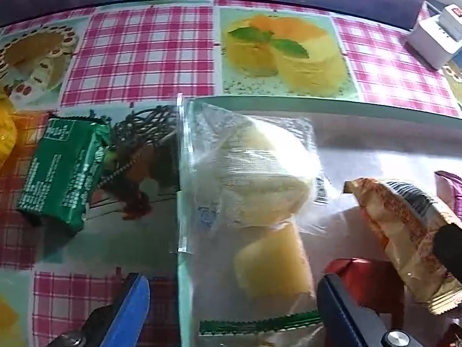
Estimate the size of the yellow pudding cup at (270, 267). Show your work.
Real size ≈ 3.4 cm
Edge pixels: (261, 236), (281, 299)
Apparent size = sqrt((281 - 261)^2 + (299 - 236)^2) = 66 px
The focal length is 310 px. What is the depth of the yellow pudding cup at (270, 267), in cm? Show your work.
Distance = focal length * real size / apparent size = 310 * 3.4 / 66 = 16.0 cm
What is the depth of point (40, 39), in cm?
23.2
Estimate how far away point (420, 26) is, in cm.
24.0
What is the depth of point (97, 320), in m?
0.083
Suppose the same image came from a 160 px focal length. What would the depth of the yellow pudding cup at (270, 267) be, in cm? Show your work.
Distance = focal length * real size / apparent size = 160 * 3.4 / 66 = 8.2 cm
